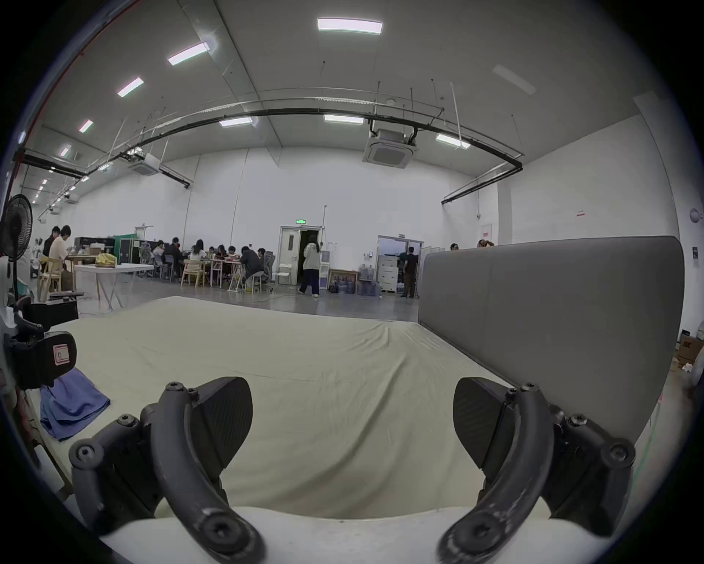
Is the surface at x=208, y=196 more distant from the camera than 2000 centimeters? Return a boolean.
False
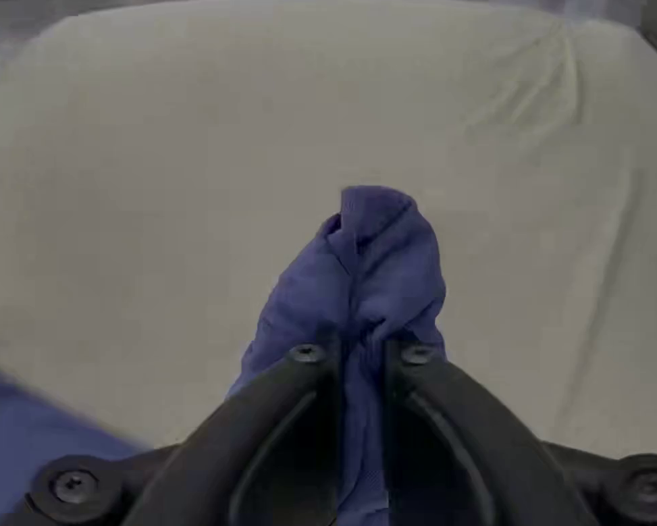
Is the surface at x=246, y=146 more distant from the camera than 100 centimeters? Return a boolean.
False
